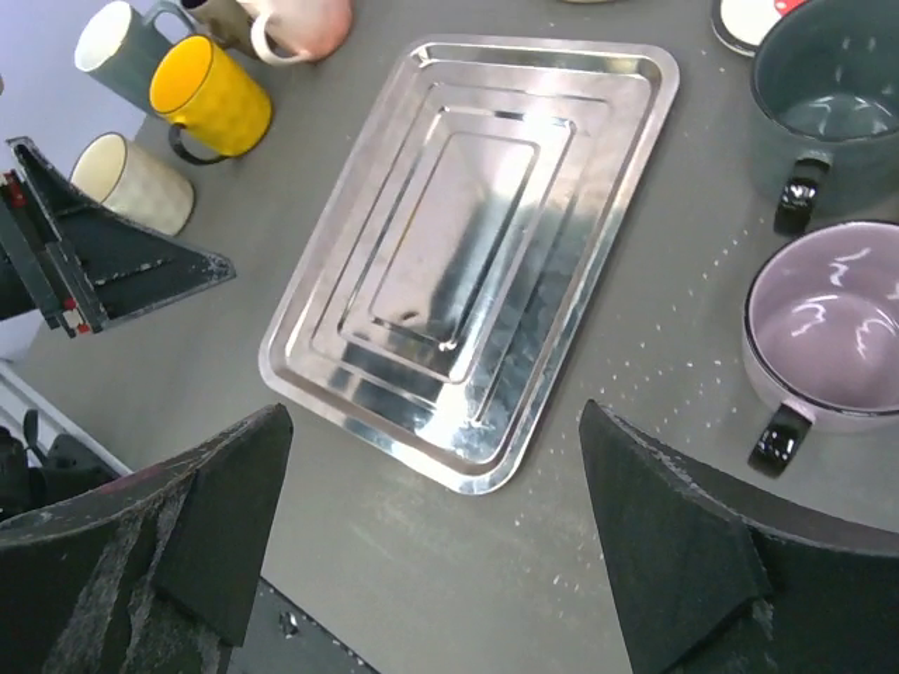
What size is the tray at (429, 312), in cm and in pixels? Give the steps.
Physical size ≈ 34.8 cm
Opposite edges: (373, 444), (544, 39)
Size in the image = √((544 − 373)² + (444 − 39)²) = 440 px
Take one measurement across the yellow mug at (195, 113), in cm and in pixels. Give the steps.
Physical size ≈ 9.9 cm
Opposite edges: (169, 140), (240, 69)
Size in the image = √((240 − 169)² + (140 − 69)²) = 100 px
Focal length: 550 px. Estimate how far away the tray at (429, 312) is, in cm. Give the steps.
Distance from the camera = focal length × physical size / size in the image = 550 × 34.8 / 440 = 43.5 cm
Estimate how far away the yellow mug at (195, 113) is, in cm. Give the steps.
Distance from the camera = focal length × physical size / size in the image = 550 × 9.9 / 100 = 54.5 cm
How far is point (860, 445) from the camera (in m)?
0.29
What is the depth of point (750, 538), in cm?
7.0
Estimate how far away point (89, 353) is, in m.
0.61
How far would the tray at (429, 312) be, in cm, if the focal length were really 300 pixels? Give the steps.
Distance from the camera = focal length × physical size / size in the image = 300 × 34.8 / 440 = 23.7 cm
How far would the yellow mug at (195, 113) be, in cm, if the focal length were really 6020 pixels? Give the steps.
Distance from the camera = focal length × physical size / size in the image = 6020 × 9.9 / 100 = 596.0 cm
